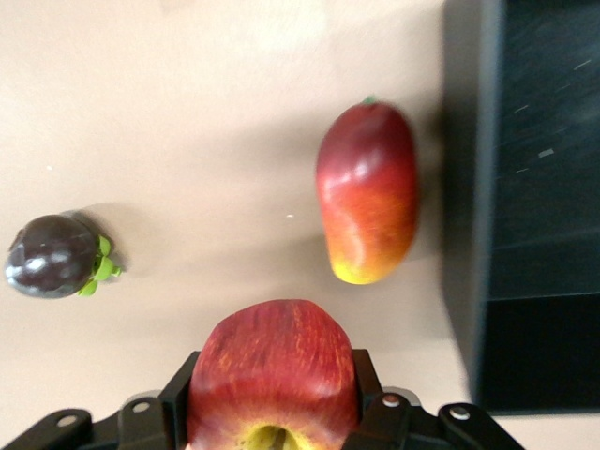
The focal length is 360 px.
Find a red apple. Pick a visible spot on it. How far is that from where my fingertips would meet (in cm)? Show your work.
Where the fingertips would meet: at (280, 366), depth ≈ 16.4 cm
Red apple: at (272, 334), depth ≈ 13.6 cm
Forward = object depth − fingertip depth = 13.6 − 16.4 = -2.8 cm
Right of the fingertips ≈ -0.1 cm
Down from the fingertips ≈ -2.3 cm
Distance = √(forward² + right² + down²) = √((-2.8)² + (-0.1)² + (-2.3)²) = 3.6 cm
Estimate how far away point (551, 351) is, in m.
0.24
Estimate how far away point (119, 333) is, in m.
0.34
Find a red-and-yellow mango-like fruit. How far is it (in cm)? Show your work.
Location: (367, 193)
Edge pixels: (360, 104), (376, 280)
Apparent size = √((376 − 360)² + (280 − 104)²) = 177 px
Actual size ≈ 11.2 cm
Distance = focal length × actual size ÷ apparent size = 360 × 11.2 ÷ 177 = 22.8 cm
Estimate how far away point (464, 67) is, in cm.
17.3
